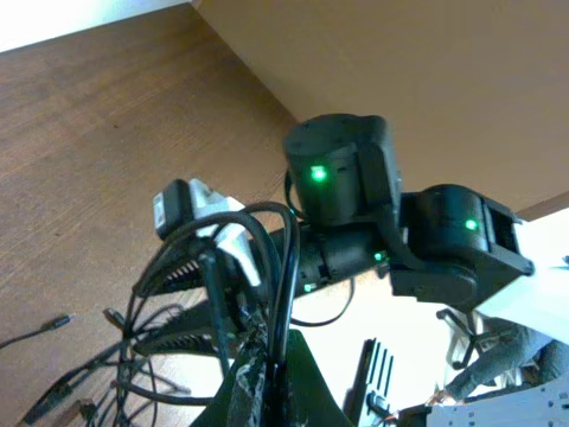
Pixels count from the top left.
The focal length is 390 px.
[request] I need the actual distance from the surface at column 526, row 102 to the surface at column 116, row 273, not the on-screen one. Give it in metres.
[reply] 0.776 m
[request] What's the 3D distance the surface at column 511, row 233 to the surface at column 307, row 152? Give it in metres.
[reply] 0.156 m
[request] Looking at this photo, what's the depth of the surface at column 116, row 273? Give it in metres.
[reply] 0.483 m
[request] For this image, determine the depth of the surface at column 307, row 152. Give it in metres.
[reply] 0.238 m
[request] Determine whether the surface at column 353, row 281 is positioned at a distance of less than 2 m from the camera. True or false?
[reply] True
[request] Estimate depth: the surface at column 526, row 102. Give it in metres.
[reply] 0.733 m
[request] Give the range difference of the surface at column 456, row 107 relative to the surface at column 511, row 233. Give it in metres.
[reply] 0.520 m
